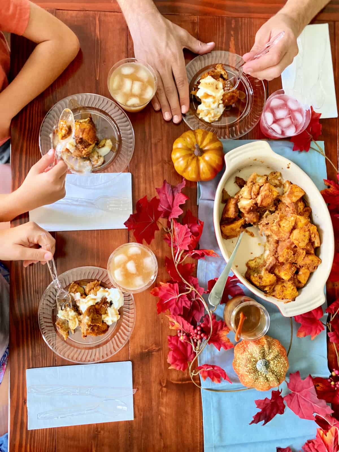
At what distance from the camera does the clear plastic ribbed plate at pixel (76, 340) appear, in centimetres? It's roughly 87.3 cm from the lens.
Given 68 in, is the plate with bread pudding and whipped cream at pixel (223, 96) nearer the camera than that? yes
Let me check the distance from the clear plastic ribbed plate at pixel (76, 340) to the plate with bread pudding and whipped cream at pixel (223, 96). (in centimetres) About 52.3 cm apart.
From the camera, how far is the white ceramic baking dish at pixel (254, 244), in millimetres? Roughly 906 mm from the viewpoint.
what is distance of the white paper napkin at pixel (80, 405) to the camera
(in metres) Depth: 0.862 m.
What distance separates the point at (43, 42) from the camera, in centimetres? 85.7 cm from the camera.
